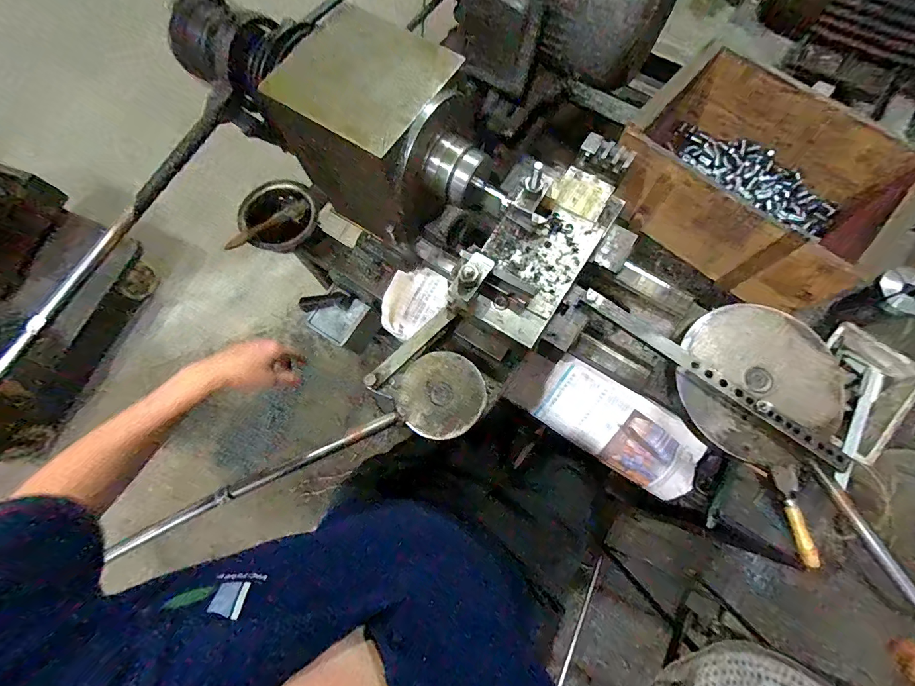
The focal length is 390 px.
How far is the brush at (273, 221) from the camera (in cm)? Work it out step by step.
Edge pixels: (225, 250), (306, 203)
True size across the line of sight: about 15.6 cm
Apparent size = sqrt((306 - 225)^2 + (250 - 203)^2) = 94 px
Depth = focal length * true size / apparent size = 390 * 15.6 / 94 = 64.7 cm
